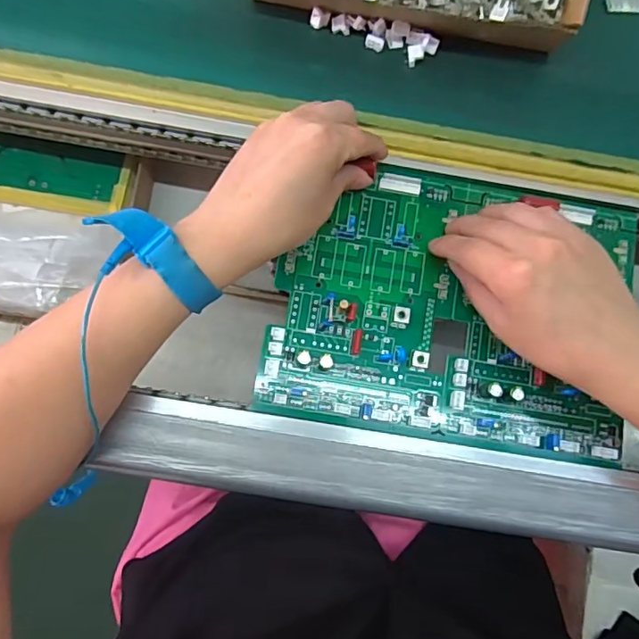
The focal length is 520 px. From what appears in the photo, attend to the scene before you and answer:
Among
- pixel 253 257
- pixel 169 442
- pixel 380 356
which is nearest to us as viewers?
pixel 253 257

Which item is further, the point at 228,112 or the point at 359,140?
the point at 228,112

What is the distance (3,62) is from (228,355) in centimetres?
25.8

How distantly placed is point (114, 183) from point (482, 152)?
0.284m

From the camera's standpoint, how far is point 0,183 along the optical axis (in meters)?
0.410

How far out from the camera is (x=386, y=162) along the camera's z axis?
1.160 feet

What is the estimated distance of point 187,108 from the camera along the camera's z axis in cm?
35.2

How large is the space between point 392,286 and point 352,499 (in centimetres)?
13.8

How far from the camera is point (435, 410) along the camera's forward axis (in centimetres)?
33.7

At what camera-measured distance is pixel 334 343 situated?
1.118 feet

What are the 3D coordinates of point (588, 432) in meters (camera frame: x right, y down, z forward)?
(0.175, 0.074, 0.341)

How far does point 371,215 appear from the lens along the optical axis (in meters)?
0.357

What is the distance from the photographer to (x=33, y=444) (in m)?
0.250

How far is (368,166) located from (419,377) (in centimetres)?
14.2

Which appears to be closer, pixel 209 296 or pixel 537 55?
pixel 209 296

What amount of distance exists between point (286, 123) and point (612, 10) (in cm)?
27.6

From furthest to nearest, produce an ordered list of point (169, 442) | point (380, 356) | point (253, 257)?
point (380, 356) > point (169, 442) > point (253, 257)

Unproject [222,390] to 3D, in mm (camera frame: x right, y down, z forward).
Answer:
(-81, 60, 437)

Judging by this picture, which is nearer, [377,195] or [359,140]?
[359,140]

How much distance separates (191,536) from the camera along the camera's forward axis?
432 mm

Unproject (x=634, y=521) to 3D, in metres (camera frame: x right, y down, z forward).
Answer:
(0.194, 0.125, 0.322)

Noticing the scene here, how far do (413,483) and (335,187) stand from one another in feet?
0.607

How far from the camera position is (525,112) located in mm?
394
